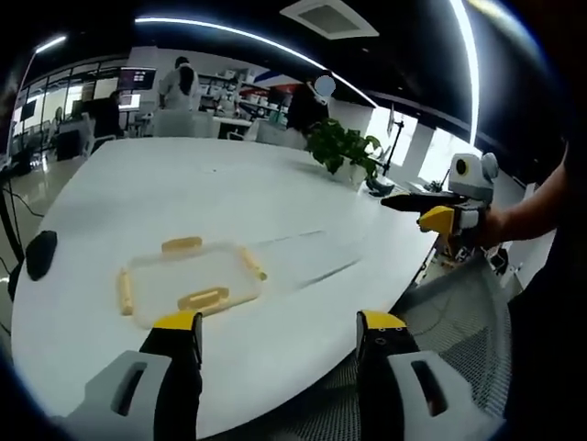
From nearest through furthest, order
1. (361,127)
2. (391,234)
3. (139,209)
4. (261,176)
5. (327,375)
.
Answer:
(327,375)
(139,209)
(391,234)
(261,176)
(361,127)

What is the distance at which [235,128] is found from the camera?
10.205 ft

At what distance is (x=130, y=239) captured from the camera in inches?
9.41

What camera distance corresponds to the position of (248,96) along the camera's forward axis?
4.522 metres

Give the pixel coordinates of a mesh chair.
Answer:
(459, 322)

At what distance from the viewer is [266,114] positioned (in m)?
4.615

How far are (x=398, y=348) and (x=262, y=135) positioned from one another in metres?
2.968

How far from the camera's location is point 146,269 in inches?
8.25

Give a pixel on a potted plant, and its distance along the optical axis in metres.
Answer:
(344, 147), 0.795 metres

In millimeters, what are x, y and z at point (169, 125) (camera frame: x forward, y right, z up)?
(1065, -829, 683)

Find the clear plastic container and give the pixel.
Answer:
[188,283]

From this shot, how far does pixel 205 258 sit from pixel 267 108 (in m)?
5.278

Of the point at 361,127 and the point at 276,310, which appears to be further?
the point at 361,127

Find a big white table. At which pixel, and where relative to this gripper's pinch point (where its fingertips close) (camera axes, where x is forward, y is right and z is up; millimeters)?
(229, 188), offset (372, -148, 139)

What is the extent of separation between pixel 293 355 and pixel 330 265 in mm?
189

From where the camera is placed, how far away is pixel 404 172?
486.0 centimetres

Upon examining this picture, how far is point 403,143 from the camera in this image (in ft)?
15.438

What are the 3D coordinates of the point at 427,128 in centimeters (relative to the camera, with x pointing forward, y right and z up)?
(415.5, 423.4, 281.5)

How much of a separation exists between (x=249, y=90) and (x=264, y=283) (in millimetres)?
5746

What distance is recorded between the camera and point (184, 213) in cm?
34.6

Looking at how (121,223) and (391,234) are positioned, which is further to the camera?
(391,234)
